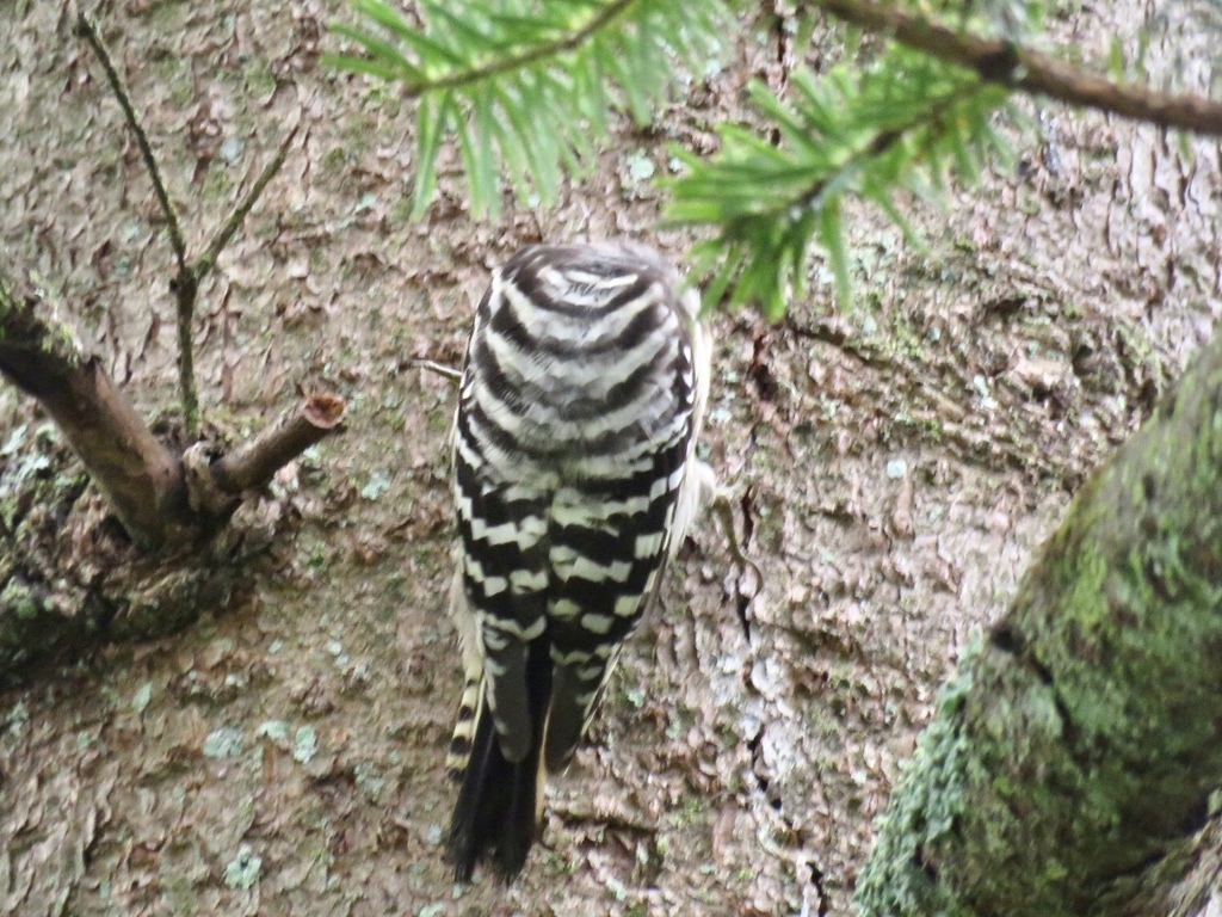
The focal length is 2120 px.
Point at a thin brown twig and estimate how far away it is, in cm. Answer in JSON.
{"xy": [140, 137], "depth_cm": 37.0}
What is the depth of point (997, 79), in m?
0.252
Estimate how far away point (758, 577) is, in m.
0.430
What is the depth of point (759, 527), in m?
0.434
